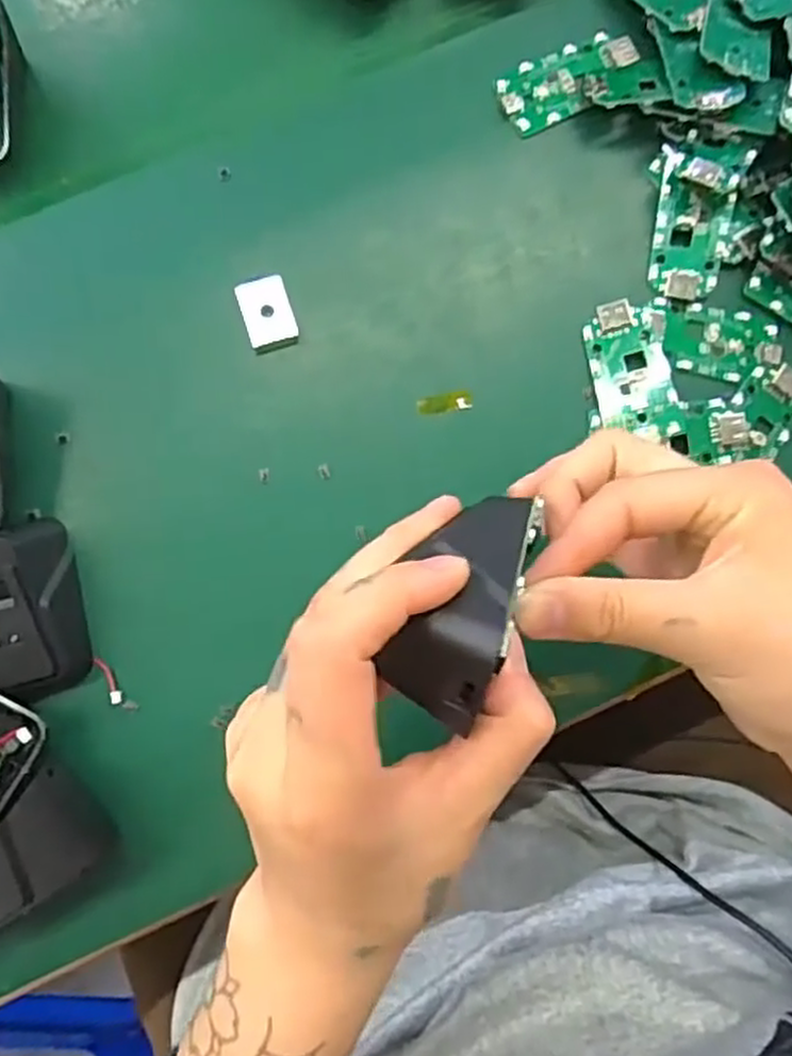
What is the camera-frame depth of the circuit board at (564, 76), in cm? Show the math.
Opposite edges: (501, 111), (636, 47)
Physical span parallel to the image plane: about 6.7 cm
Span in pixels = sqrt((636 - 501)^2 + (111 - 47)^2) = 149 px
Focal length: about 780 px
Depth = focal length * physical span / span in pixels = 780 * 6.7 / 149 = 35.1 cm
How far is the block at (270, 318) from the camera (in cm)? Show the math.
Opposite edges: (256, 279), (278, 346)
Physical span parallel to the image plane: about 3.1 cm
Span in pixels = sqrt((278 - 256)^2 + (346 - 279)^2) = 71 px
Depth = focal length * physical span / span in pixels = 780 * 3.1 / 71 = 34.1 cm
